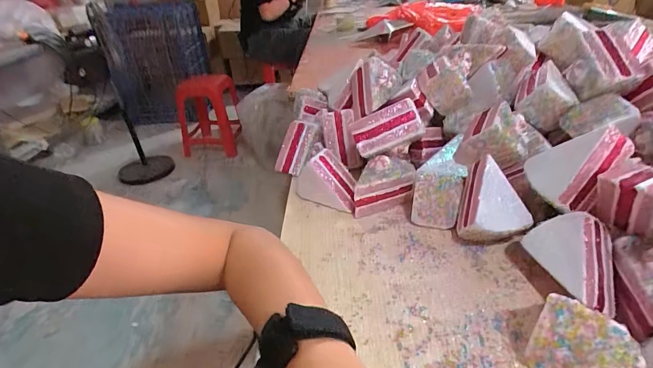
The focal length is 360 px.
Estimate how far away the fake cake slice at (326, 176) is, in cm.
48.8
